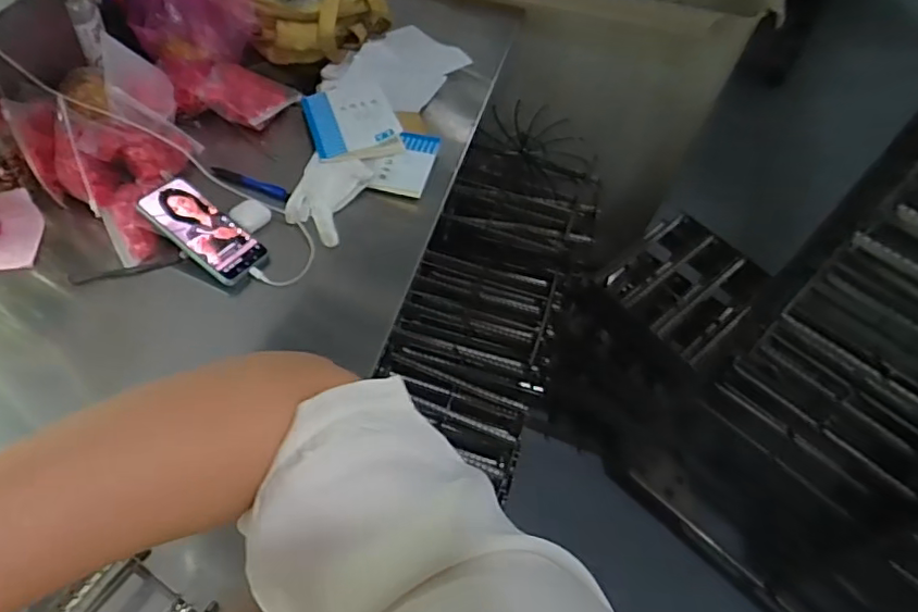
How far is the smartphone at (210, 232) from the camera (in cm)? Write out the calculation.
Edge pixels: (150, 192), (248, 273)
True size across the line of sight ≈ 15.8 cm
Size in the image = √((248 − 150)² + (273 − 192)²) = 127 px
Focal length ≈ 620 px
Depth = focal length × true size / size in the image = 620 × 15.8 / 127 = 77.1 cm
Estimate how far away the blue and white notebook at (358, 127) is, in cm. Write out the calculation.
Edge pixels: (307, 125), (401, 126)
True size across the line of sight ≈ 14.2 cm
Size in the image = √((401 − 307)² + (126 − 125)²) = 94 px
Depth = focal length × true size / size in the image = 620 × 14.2 / 94 = 93.7 cm
